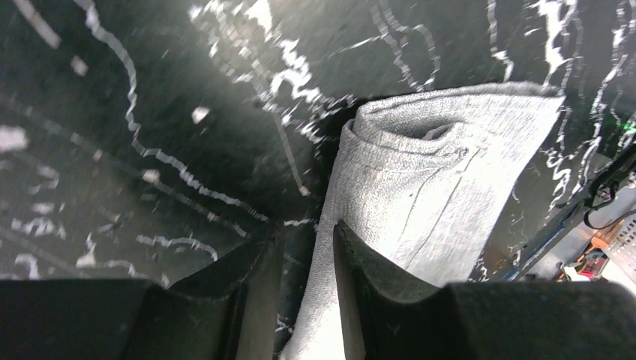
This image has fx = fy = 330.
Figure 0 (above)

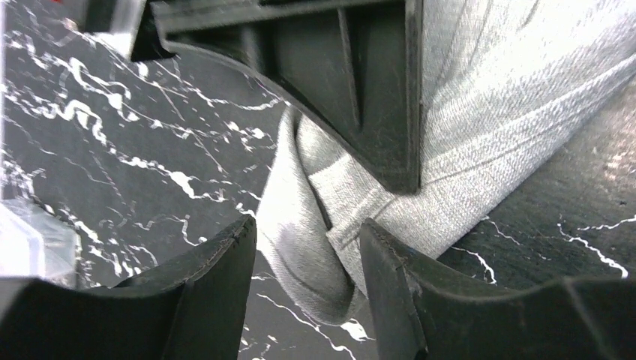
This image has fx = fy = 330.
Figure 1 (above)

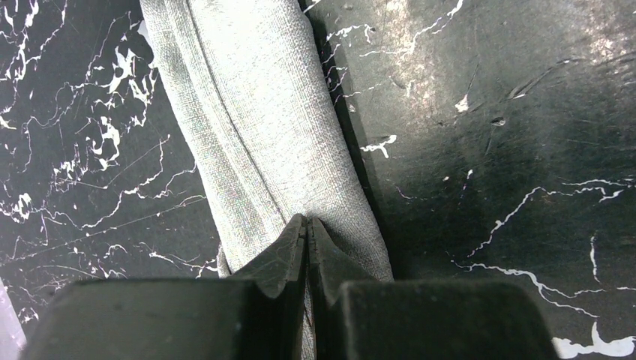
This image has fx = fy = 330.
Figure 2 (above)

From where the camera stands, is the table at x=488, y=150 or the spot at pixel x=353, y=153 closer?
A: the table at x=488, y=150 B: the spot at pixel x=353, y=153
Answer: A
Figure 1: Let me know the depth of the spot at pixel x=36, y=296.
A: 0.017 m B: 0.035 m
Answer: B
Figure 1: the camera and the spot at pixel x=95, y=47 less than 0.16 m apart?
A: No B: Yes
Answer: A
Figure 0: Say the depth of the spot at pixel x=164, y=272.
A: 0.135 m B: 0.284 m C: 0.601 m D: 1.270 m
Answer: A
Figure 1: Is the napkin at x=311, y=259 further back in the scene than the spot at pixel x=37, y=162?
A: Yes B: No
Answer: B
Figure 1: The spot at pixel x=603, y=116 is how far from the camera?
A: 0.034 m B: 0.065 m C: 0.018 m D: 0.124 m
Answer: D
